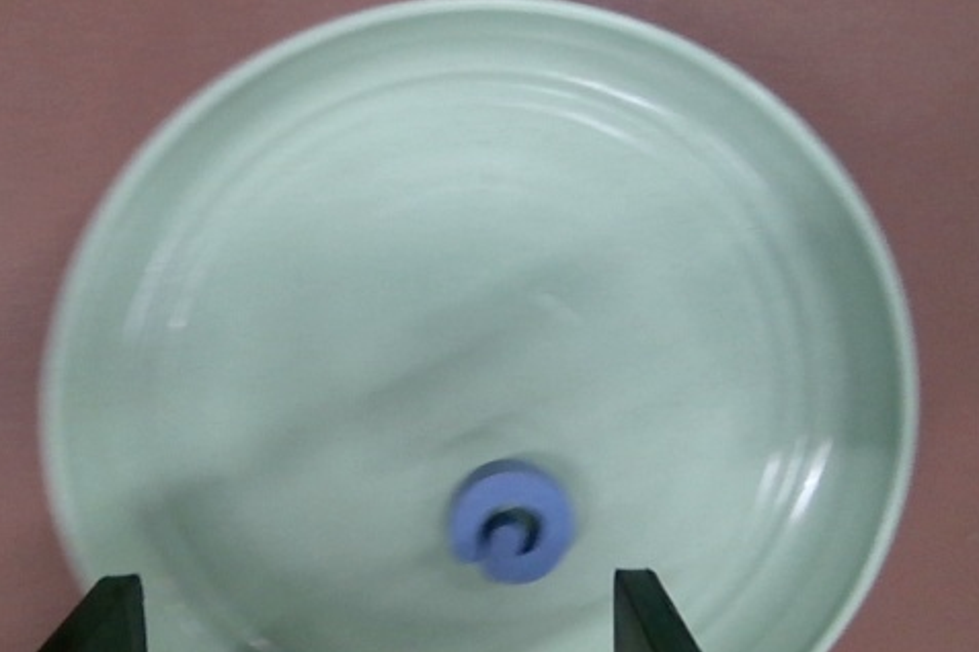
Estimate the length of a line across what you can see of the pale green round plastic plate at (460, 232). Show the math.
True span ≈ 19.5 cm
Edge pixels: (46, 390), (914, 390)
Apparent span = 914 − 46 = 868 px
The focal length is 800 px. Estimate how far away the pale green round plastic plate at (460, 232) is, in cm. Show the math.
Depth = focal length × true span ÷ apparent span = 800 × 19.5 ÷ 868 = 18.0 cm
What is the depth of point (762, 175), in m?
0.18
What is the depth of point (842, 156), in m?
0.19
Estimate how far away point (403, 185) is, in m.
0.19
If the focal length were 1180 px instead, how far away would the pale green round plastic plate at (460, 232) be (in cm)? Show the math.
Depth = focal length × true span ÷ apparent span = 1180 × 19.5 ÷ 868 = 26.5 cm
